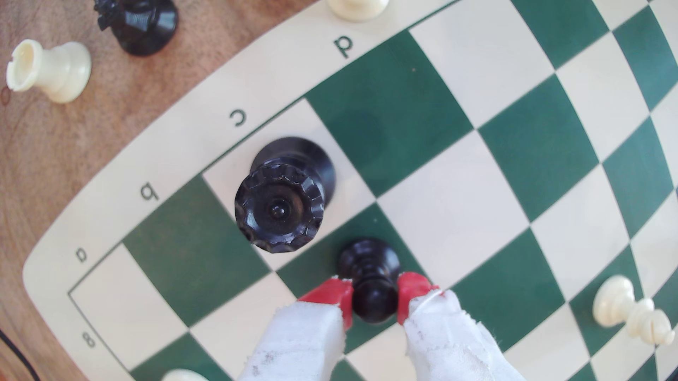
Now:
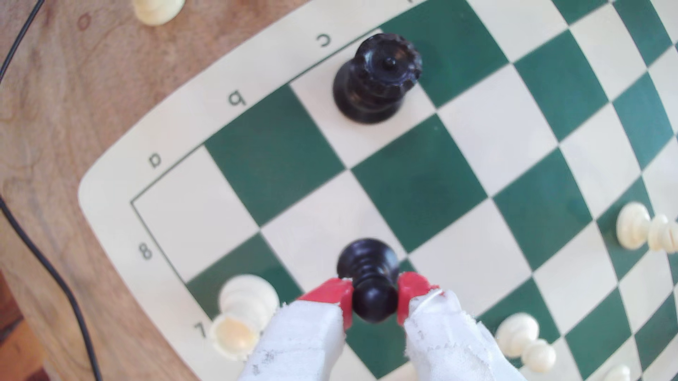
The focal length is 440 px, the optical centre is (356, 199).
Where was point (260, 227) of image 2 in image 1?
[188, 327]
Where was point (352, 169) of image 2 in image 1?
[277, 272]
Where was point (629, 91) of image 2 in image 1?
[624, 146]
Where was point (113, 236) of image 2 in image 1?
[60, 322]
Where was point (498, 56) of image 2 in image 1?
[459, 121]
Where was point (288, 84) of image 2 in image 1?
[201, 174]
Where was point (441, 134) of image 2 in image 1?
[382, 226]
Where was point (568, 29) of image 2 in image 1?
[554, 74]
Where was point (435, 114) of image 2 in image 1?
[375, 204]
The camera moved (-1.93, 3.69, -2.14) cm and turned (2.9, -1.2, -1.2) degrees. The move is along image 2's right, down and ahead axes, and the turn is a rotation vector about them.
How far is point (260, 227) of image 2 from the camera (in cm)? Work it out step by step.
In image 1: (188, 327)
Lens distortion: too large to triangulate
Estimated depth ≈ 14.6 cm
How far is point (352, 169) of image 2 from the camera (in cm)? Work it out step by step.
In image 1: (277, 272)
Lens distortion: small
Without the rotation = (277, 272) rotated by (-2.9, 1.2, 1.2) degrees = (284, 293)
Parallax in y = 293 - 169 = 124 px
Pixels from centre = 293 - 199 = 94 px
Depth = (focal length * move down - pixels from centre * move ahead) / parallax = (440 * 3.69 - 94 * (-2.14)) / 124 = (1623.6 - (-201.16)) / 124 = 1824.76 / 124 = 14.7 cm
